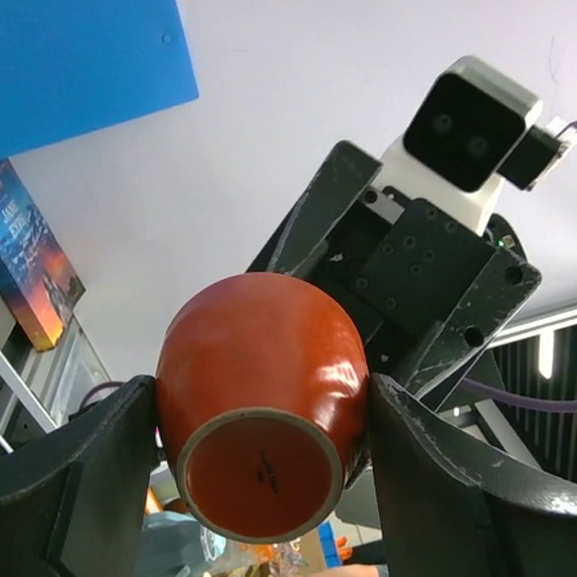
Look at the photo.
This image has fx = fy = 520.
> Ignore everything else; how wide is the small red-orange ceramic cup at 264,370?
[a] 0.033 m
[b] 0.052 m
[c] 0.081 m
b
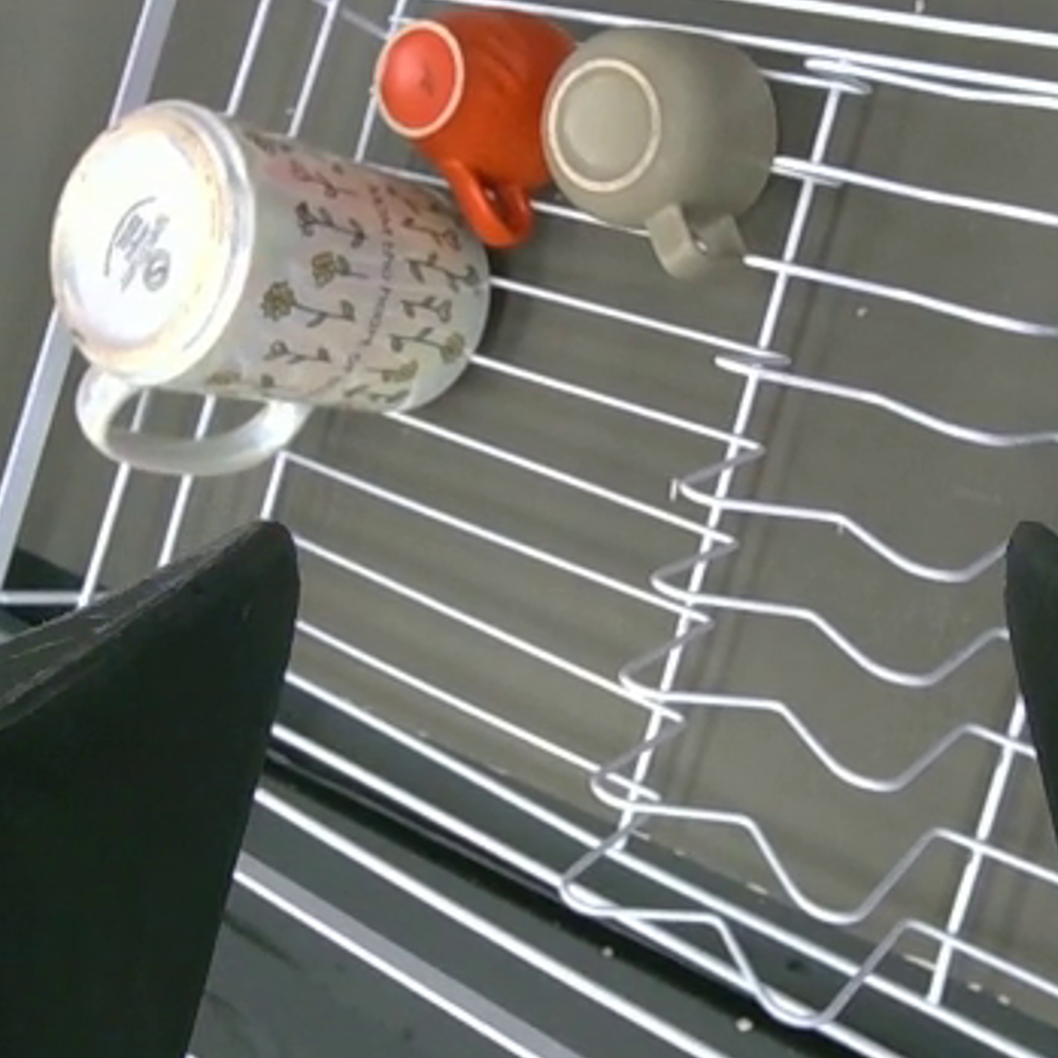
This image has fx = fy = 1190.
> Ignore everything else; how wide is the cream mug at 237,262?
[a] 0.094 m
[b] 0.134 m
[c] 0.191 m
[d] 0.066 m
b
